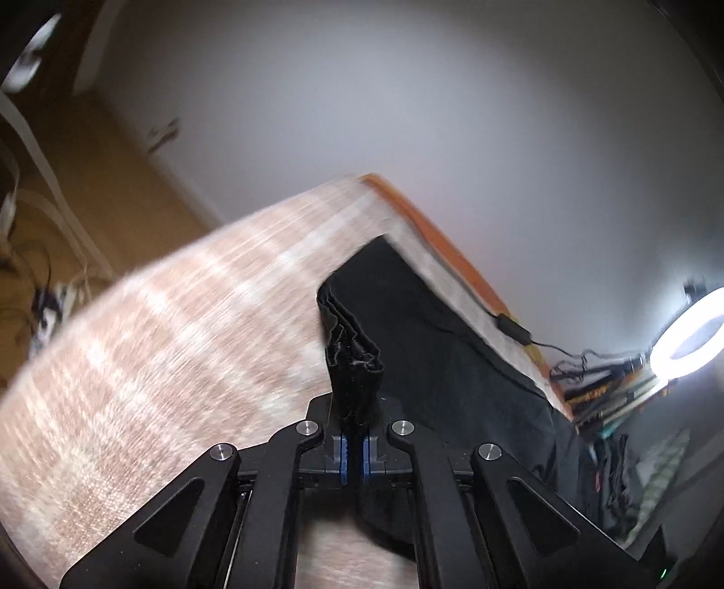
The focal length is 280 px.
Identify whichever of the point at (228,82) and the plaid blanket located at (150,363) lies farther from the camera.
The point at (228,82).

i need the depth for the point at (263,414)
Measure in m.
0.096 m.

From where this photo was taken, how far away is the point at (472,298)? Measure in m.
0.305 m.

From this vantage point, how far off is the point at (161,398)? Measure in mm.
75 mm.

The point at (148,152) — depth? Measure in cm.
49.8 cm.

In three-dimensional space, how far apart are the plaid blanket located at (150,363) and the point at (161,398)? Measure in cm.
1.4 cm.

